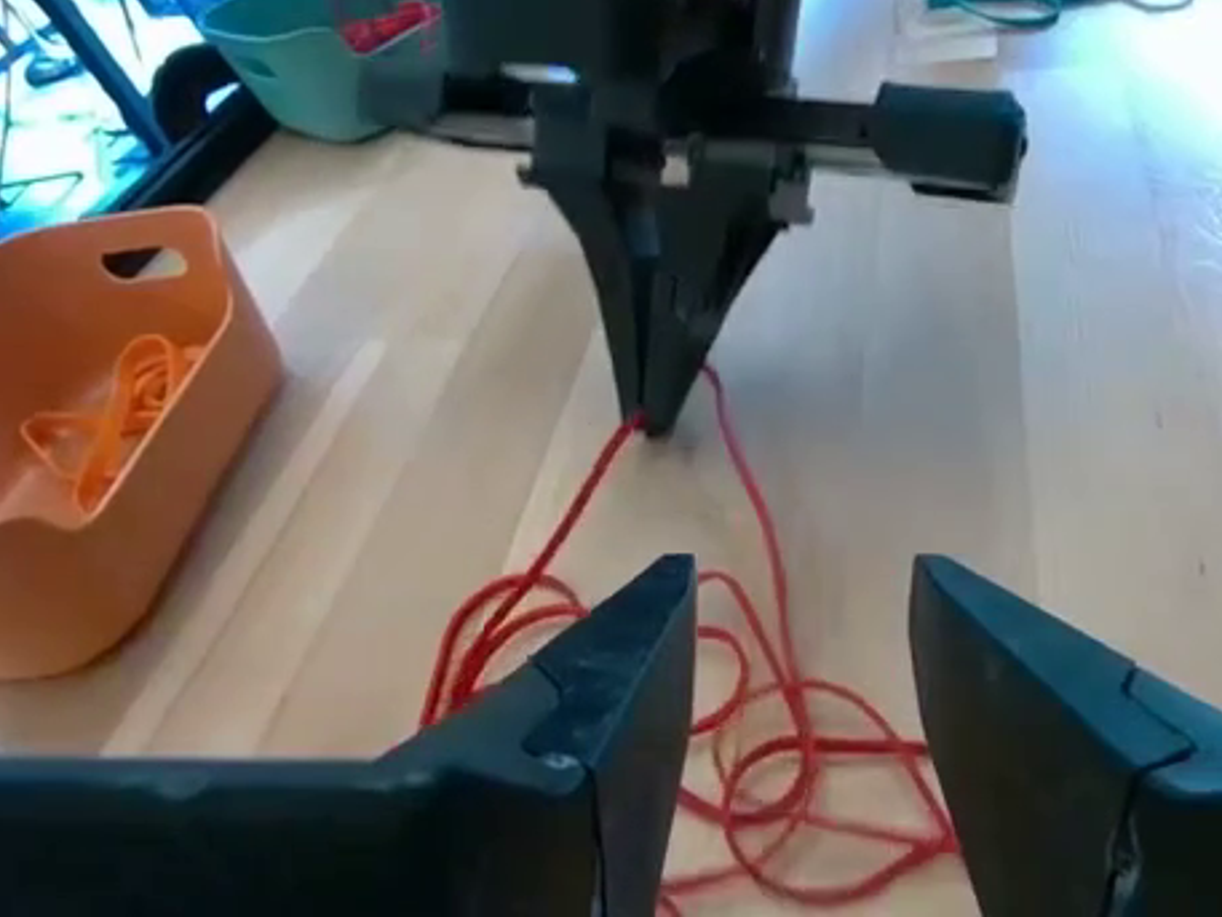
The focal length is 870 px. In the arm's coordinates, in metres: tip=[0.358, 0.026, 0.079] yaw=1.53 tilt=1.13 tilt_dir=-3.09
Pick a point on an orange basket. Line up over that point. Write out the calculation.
Orange basket: pixel (52, 463)
Going straight down, the gripper lands at: (864, 844)
Error right in the picture ≈ -0.258 m
Error up in the picture ≈ 0.135 m
Picture right, in the arm's axes = (cos(yaw), sin(yaw)) = (cos(1.53), sin(1.53)) = (0.041, 0.999)
Picture up, in the arm's axes = (-sin(yaw), cos(yaw)) = (-0.999, 0.041)
Move = error right × picture right + error up × picture up = -0.258 × (0.041, 0.999) + 0.135 × (-0.999, 0.041) = (-0.145, -0.252) m
New position = tip + move = (0.358, 0.026) + (-0.145, -0.252) = (0.213, -0.226) m
Length of the move = √((-0.145)² + (-0.252)²) = 0.291 m
Lined up before moving (within 0.02 m)? 0.291 ≥ 0.02, so no
